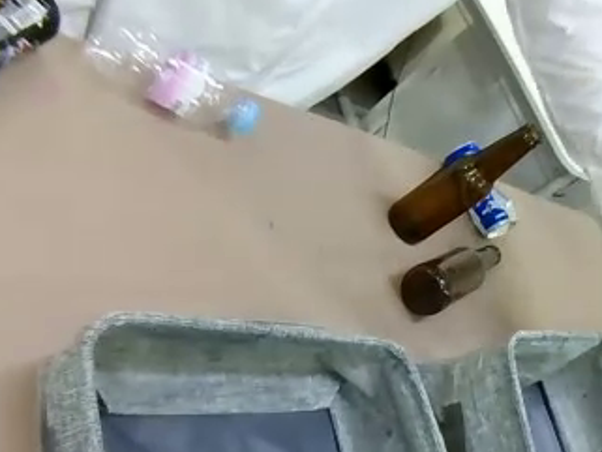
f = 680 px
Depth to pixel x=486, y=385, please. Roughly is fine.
54 centimetres
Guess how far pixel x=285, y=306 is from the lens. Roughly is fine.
58 centimetres
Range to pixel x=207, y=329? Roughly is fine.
41 centimetres
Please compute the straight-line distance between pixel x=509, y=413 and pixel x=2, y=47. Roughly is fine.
49 centimetres
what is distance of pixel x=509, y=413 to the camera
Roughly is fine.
52 centimetres
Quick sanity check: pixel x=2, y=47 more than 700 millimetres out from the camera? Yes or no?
No
